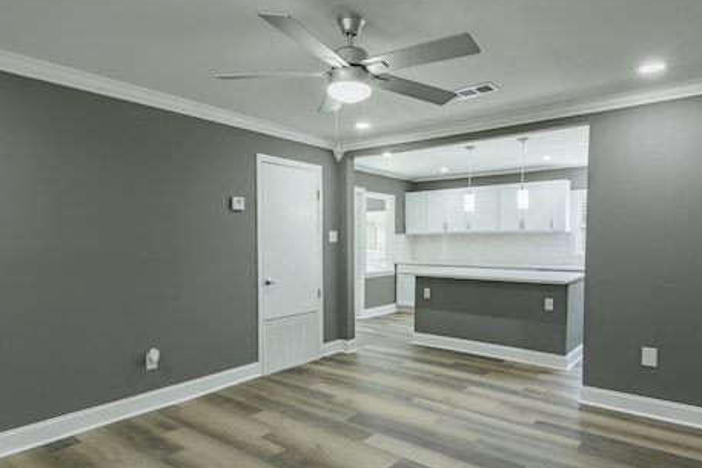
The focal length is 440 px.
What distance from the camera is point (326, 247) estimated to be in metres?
5.14

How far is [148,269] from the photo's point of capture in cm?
350

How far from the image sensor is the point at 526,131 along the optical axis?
400 centimetres

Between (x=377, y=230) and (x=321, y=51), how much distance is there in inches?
250

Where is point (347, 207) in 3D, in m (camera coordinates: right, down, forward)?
(-0.03, -0.30, 5.28)

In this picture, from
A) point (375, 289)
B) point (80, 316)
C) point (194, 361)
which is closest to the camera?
point (80, 316)

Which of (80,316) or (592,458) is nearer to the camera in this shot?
(592,458)

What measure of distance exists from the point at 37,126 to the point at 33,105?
5.3 inches

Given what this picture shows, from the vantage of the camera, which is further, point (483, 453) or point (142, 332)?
point (142, 332)

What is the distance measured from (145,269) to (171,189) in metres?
0.69

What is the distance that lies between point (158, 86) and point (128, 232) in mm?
1125

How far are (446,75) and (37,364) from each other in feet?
11.1

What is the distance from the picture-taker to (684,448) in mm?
2754

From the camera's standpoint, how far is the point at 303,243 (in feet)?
15.8

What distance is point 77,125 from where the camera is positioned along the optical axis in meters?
3.14

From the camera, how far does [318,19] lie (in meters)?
2.30

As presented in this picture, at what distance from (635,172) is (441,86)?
1.64m

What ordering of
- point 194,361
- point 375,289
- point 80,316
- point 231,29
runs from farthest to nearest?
point 375,289 > point 194,361 > point 80,316 > point 231,29

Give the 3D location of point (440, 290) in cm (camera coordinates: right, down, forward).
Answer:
(113, 73, 549)

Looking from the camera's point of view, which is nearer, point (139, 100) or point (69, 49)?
point (69, 49)

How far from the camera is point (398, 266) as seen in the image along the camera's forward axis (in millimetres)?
8403

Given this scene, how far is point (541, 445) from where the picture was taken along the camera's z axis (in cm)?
281

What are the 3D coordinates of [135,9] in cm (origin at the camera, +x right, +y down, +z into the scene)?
(-106, -110, 225)
